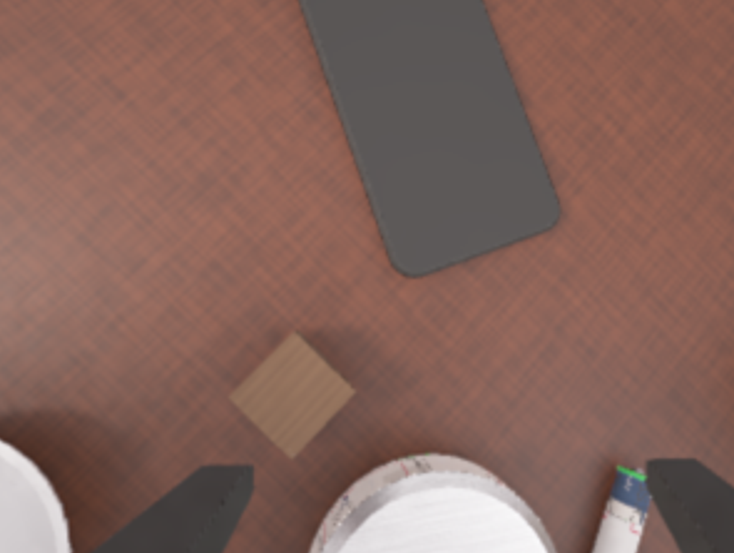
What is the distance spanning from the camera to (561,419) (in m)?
0.250

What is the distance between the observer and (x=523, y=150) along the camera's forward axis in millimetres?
247

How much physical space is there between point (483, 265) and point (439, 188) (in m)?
0.036

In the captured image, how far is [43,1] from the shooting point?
247 millimetres

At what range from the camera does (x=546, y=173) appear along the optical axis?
0.812ft

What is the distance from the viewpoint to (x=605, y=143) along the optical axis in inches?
10.18

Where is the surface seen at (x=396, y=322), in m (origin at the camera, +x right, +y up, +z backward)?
(0.013, -0.017, -0.248)

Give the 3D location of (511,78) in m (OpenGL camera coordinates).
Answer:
(0.060, 0.081, -0.249)

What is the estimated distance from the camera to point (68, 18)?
0.247m

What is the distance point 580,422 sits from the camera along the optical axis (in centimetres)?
25.0

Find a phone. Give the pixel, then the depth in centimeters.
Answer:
(419,83), 24.6 centimeters

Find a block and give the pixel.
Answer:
(294, 394)

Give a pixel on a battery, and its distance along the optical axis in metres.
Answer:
[615, 541], 0.235 metres

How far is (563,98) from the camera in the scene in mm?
259
